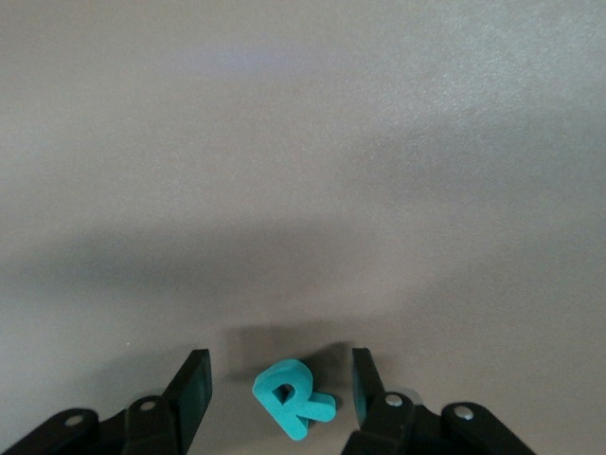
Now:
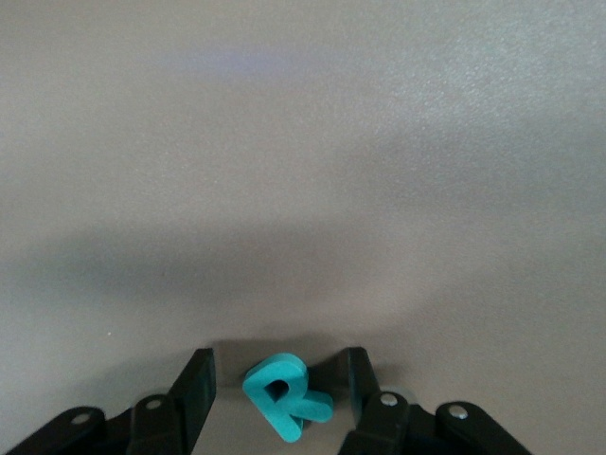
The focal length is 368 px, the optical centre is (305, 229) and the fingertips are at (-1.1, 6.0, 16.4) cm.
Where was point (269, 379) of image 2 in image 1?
[276, 383]
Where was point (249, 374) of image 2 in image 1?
[258, 378]
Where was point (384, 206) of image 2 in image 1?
[382, 200]
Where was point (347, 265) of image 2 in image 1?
[345, 258]
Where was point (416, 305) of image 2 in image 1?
[411, 296]
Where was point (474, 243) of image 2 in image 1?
[468, 233]
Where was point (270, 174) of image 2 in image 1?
[270, 173]
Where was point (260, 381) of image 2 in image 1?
[268, 385]
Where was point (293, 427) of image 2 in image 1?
[299, 427]
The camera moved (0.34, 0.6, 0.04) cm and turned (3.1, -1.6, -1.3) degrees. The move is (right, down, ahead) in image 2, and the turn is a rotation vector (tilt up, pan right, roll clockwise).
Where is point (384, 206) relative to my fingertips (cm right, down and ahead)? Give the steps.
Match in image 1: (382, 200)
Lens distortion: small
Corrected for the turn = (382, 200) rotated by (-3.1, 1.6, 1.3) degrees = (393, 222)
Disparity in y = 222 - 206 = 16 px
Pixels from centre = 222 - 229 = -7 px
Depth = (focal length × move down - pixels from centre × move ahead) / disparity = (368 × 0.6 - (-7) × 0.04) / 16 = (220.8 - (-0.28)) / 16 = 221.08 / 16 = 13.8 cm
Right of the camera = (x - centre x) × depth / focal length = (384 - 305) × 13.8 / 368 = 3.0 cm
Down from the camera = (y - centre y) × depth / focal length = (206 - 229) × 13.8 / 368 = -0.9 cm
From the fingertips = (right, down, depth) - fingertips = (3.0, -0.9, 13.8) - (-1.1, 6.0, 16.4) = (4.1, -6.9, -2.6) cm
Between the fingers? no
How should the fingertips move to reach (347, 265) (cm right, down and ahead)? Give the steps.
Match in image 1: (345, 258)
Lens distortion: small
Corrected for the turn = (345, 258) rotated by (-3.1, 1.6, 1.3) degrees = (355, 279)
Disparity in y = 279 - 265 = 14 px
Pixels from centre = 279 - 229 = 50 px
Depth = (focal length × move down - pixels from centre × move ahead) / disparity = (368 × 0.6 - 50 × 0.04) / 14 = (220.8 - 2) / 14 = 218.8 / 14 = 15.6 cm
Right of the camera = (x - centre x) × depth / focal length = (347 - 305) × 15.6 / 368 = 1.8 cm
Down from the camera = (y - centre y) × depth / focal length = (265 - 229) × 15.6 / 368 = 1.5 cm
From the fingertips = (right, down, depth) - fingertips = (1.8, 1.5, 15.6) - (-1.1, 6.0, 16.4) = (2.9, -4.5, -0.8) cm
Between the fingers? no
